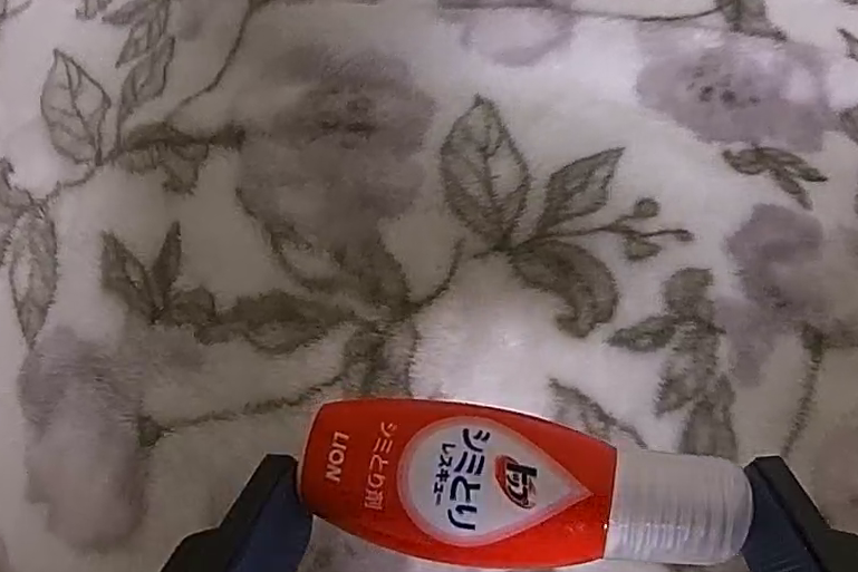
* **the tube breadth:** 2.4 cm
* **the tube at x=462, y=484 / the grey floral fleece blanket at x=331, y=16 distance:** 17.3 cm
